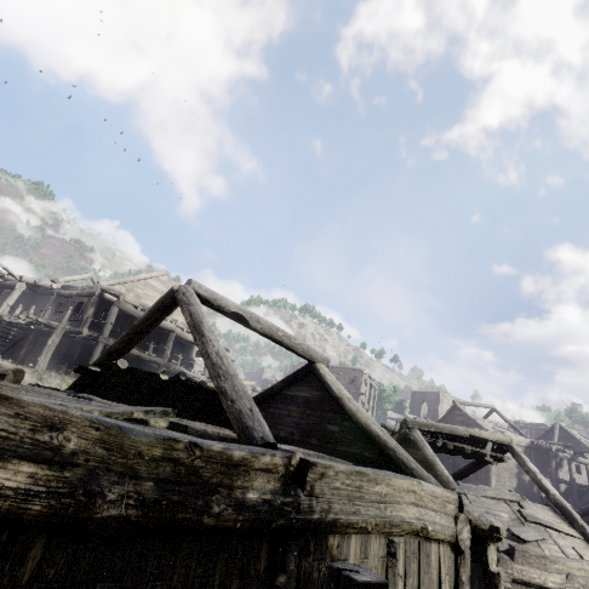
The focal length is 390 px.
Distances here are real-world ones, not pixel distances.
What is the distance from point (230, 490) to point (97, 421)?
163 cm

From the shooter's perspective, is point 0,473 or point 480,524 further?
point 480,524

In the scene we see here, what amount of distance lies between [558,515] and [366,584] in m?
16.1

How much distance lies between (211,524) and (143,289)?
81.7 feet

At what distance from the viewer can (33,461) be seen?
3100mm

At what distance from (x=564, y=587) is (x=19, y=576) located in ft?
47.4

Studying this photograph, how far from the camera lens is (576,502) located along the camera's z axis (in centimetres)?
3553

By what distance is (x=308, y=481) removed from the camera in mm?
5111

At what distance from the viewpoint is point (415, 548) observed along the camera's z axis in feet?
21.6

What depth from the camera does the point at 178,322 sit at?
85.9 ft

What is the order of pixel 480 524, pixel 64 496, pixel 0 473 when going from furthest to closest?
1. pixel 480 524
2. pixel 64 496
3. pixel 0 473

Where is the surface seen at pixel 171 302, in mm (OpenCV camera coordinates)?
(-2957, 179, 9443)

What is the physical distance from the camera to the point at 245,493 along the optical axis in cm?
439

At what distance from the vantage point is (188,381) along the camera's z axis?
39.0 feet

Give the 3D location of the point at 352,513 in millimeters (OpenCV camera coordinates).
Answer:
(798, 2994, 5479)

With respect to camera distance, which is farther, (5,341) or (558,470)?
(558,470)

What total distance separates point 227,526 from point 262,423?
1576 millimetres

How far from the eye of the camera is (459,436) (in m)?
16.6

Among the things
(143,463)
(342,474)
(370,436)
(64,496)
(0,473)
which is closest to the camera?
(0,473)

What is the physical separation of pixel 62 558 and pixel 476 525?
25.3ft

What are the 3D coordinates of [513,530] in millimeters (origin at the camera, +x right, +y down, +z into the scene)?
(6582, 7057, 11911)

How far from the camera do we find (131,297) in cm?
2613

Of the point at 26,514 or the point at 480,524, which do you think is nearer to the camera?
the point at 26,514
